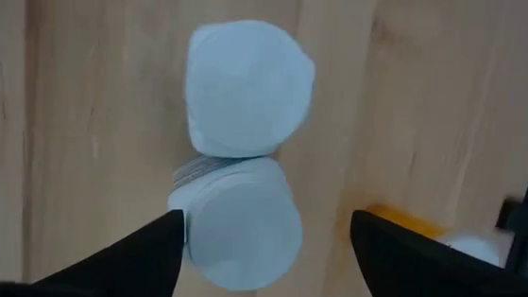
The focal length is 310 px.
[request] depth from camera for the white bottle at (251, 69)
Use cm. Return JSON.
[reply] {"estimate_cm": 9.1}
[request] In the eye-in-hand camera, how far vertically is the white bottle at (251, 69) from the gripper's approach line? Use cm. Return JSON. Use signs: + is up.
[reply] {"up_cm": 5.3}
